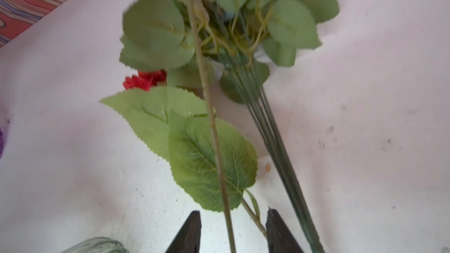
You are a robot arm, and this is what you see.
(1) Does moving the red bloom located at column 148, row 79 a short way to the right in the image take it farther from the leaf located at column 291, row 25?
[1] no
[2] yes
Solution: 1
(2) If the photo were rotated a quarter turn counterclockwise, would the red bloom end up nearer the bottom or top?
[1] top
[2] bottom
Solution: 2
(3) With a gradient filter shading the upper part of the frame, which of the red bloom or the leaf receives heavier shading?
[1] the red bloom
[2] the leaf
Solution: 2
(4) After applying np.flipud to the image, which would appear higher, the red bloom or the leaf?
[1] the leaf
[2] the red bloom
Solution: 2
